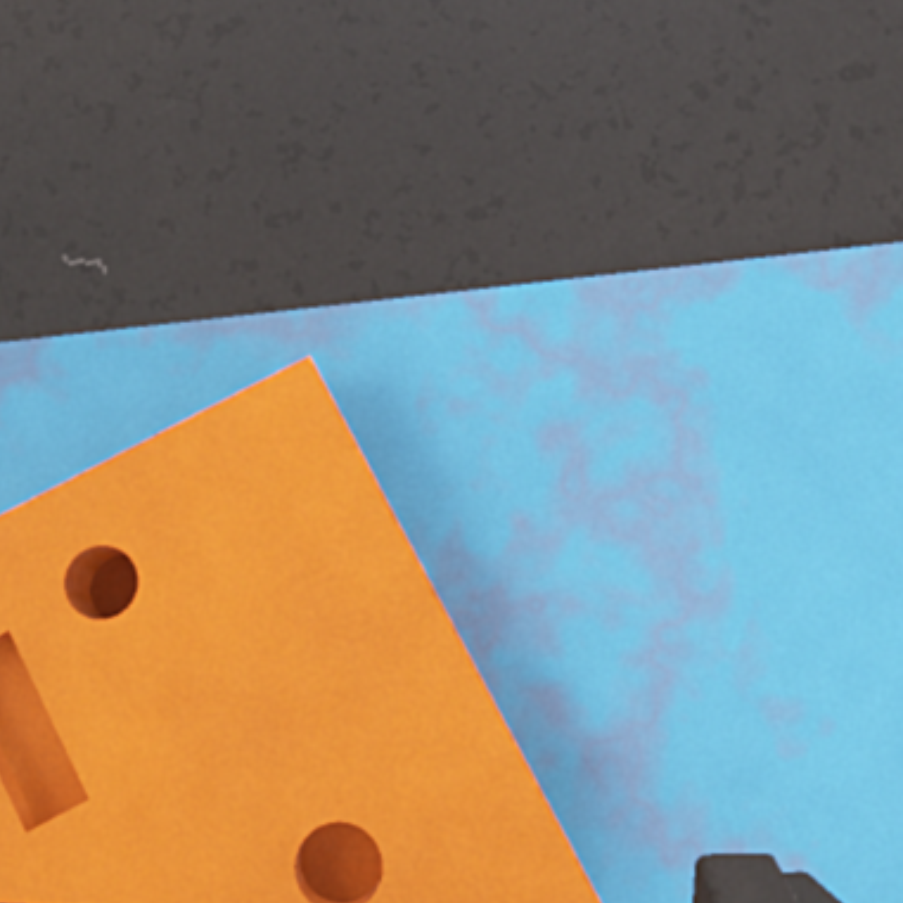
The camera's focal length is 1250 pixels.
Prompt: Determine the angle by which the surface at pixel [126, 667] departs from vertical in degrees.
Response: 90

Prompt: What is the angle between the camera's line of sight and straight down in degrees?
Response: 10

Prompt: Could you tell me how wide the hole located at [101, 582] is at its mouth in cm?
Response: 1

